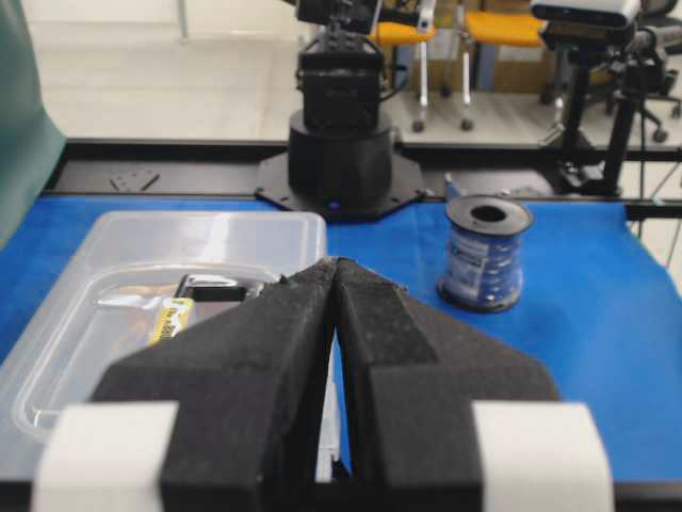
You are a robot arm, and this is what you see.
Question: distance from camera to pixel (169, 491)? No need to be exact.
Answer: 3 in

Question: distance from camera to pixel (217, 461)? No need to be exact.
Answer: 3 in

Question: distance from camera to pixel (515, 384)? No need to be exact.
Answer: 3 in

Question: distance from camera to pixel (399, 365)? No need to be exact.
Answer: 4 in

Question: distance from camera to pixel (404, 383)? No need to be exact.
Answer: 3 in

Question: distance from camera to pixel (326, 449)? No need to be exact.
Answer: 16 in

